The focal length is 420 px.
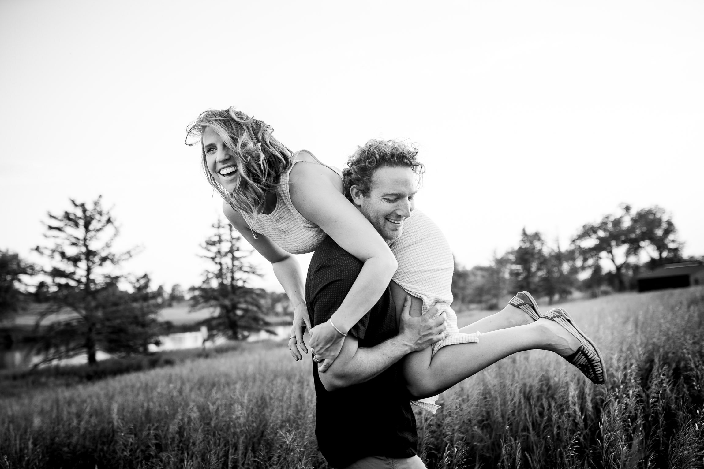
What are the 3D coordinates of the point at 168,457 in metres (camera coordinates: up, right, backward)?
(-1.91, -1.58, -3.61)

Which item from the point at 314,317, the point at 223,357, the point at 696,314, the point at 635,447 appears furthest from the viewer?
the point at 223,357

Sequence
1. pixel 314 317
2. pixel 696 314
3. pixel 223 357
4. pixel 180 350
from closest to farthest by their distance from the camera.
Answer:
pixel 314 317 < pixel 696 314 < pixel 223 357 < pixel 180 350

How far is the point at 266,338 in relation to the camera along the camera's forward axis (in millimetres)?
31391

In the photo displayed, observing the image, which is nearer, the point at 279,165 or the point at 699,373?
the point at 279,165

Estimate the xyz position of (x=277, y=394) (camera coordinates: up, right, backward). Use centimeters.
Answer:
(-181, -84, -474)

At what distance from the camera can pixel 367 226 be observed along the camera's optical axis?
2080 mm

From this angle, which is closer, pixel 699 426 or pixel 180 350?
pixel 699 426

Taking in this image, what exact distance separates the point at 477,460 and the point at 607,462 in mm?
840

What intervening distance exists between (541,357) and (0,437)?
745 cm

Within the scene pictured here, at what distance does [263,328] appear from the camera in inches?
1222

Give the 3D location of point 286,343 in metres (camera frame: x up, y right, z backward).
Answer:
(-6.57, -3.93, -25.28)

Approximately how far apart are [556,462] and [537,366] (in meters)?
2.16

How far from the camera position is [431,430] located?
11.8 feet

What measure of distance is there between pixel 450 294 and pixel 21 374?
36.2 m

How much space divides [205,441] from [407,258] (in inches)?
98.0

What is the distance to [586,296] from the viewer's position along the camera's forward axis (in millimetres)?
63500

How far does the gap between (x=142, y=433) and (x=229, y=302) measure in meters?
27.5

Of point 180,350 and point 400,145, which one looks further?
point 180,350

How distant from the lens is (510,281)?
193 feet

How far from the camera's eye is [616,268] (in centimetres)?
7388

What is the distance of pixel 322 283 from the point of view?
6.84 feet

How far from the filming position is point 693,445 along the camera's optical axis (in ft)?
7.89
